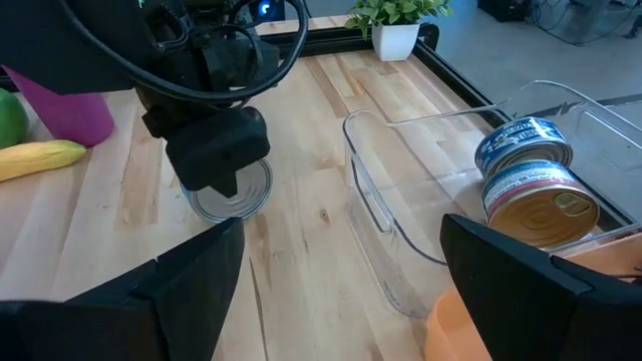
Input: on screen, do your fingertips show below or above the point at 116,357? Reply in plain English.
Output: The fingertips appear above the point at 116,357 in the 2D image.
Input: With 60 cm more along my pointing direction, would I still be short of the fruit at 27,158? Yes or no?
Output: no
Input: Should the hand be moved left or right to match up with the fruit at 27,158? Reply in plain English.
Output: Left.
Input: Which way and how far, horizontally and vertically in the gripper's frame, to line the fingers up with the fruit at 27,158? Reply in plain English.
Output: Shift 34.7 cm left and 5.4 cm down.
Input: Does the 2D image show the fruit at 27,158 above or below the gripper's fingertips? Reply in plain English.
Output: The fruit at 27,158 appears above the gripper's fingertips in the 2D image.
